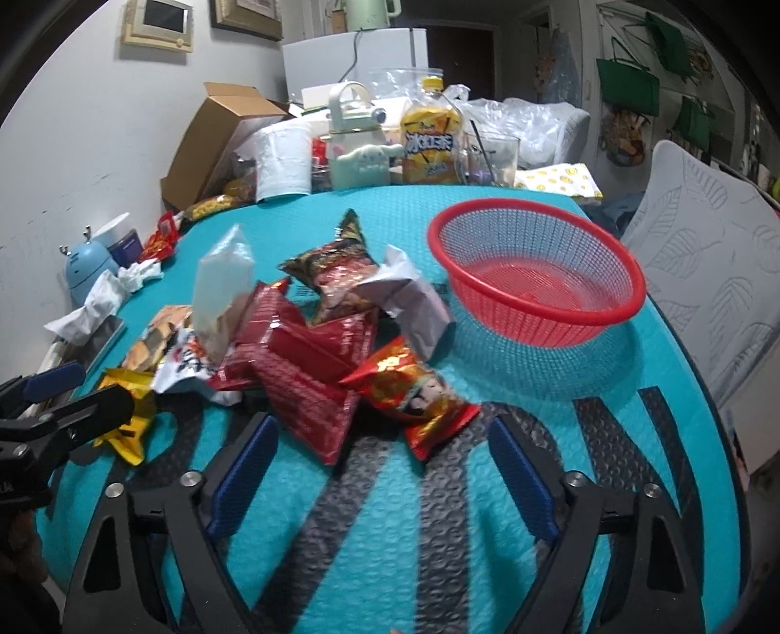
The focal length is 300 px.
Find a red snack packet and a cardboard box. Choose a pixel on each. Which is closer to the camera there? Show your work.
Red snack packet: pixel (394, 379), depth: about 14.9 cm
Cardboard box: pixel (234, 110), depth: about 35.9 cm
Depths: 14.9 < 35.9
Closer: red snack packet
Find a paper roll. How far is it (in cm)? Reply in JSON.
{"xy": [282, 144], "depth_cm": 37.5}
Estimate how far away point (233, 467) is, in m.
0.08
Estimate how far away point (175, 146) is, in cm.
44.5
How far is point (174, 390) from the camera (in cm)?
16.3
